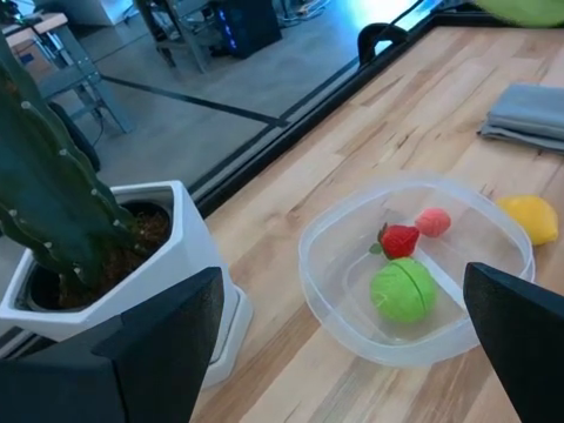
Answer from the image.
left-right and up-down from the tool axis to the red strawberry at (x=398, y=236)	Right: 73 millimeters, then down: 82 millimeters.
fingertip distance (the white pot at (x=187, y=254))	178 millimeters.
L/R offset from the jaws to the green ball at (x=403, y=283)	Right: 64 millimeters.
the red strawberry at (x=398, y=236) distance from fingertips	249 millimeters.
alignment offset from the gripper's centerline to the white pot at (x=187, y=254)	Left: 93 millimeters, then down: 59 millimeters.
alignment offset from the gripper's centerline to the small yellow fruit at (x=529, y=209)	Right: 182 millimeters, then down: 52 millimeters.
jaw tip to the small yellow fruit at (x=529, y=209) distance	287 millimeters.
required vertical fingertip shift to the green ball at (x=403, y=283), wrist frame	Down: 95 millimeters.
